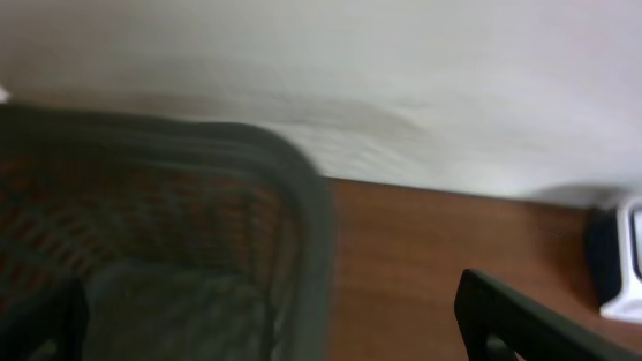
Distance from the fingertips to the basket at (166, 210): 265mm.
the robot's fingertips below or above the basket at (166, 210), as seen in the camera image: Below.
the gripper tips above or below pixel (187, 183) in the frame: Below.
